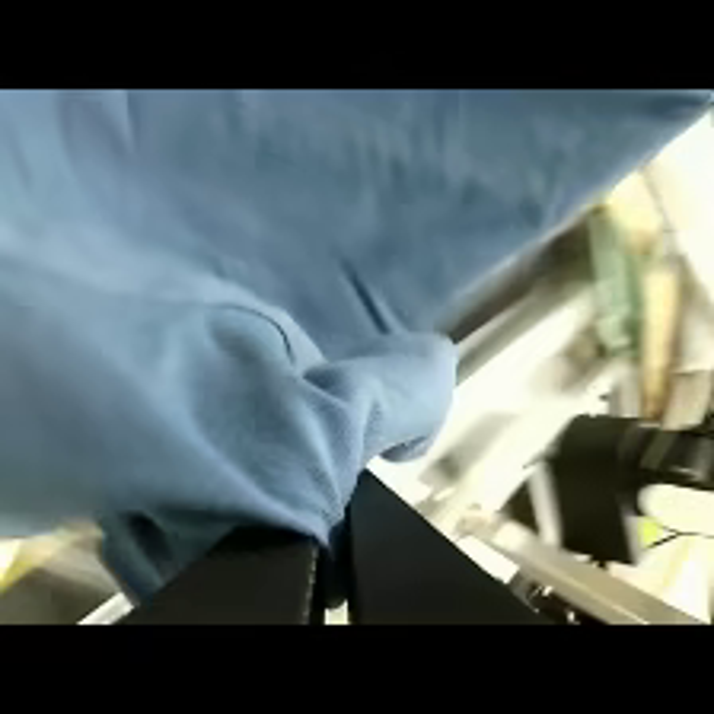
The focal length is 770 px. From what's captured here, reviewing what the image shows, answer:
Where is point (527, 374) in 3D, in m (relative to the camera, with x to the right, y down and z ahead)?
(0.187, 0.005, 0.733)

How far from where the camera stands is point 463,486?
66.4 cm

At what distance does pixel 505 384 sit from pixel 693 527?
0.204 m

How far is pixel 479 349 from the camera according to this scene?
676 mm

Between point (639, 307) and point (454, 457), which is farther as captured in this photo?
point (639, 307)

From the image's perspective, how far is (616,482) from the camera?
69.3 cm

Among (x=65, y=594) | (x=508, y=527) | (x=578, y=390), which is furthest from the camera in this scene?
(x=578, y=390)

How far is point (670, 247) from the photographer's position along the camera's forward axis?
2.606 feet

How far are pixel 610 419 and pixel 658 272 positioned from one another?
18.6 centimetres

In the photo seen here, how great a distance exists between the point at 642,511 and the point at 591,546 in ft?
0.215

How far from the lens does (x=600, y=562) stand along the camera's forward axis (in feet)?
2.462

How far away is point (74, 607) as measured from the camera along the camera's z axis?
412 millimetres

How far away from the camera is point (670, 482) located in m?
0.666

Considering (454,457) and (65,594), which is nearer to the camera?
(65,594)

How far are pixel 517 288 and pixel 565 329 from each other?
93mm

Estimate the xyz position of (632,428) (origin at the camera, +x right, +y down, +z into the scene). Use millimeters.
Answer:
(278, 55, 709)

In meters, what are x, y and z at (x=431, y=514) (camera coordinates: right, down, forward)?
(0.082, 0.120, 0.631)

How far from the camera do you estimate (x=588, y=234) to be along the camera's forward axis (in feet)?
2.686

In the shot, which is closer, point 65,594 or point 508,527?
point 65,594

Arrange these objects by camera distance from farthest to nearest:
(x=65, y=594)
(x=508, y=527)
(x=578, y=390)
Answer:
(x=578, y=390), (x=508, y=527), (x=65, y=594)

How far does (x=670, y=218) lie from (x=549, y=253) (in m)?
0.135

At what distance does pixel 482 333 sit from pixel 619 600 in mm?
263

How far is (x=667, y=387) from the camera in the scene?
0.881m
